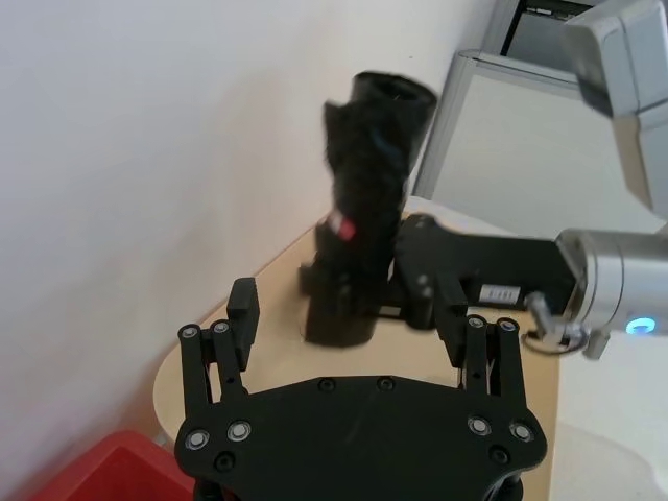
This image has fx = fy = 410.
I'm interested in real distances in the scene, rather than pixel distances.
Between the spot at (41, 302) and the spot at (163, 54), the distance is 5 inches.
The spot at (262, 425) sits 4 inches from the camera.
As the crow flies, the spot at (603, 157) to the spot at (93, 329) is 30 inches.
In this photo, of the spot at (648, 390) and the spot at (251, 224), the more distant one is the spot at (648, 390).
From the viewpoint of this photo, the spot at (93, 329) is 9 inches away.
In this image, the depth of the spot at (41, 302) is roughly 7 inches.
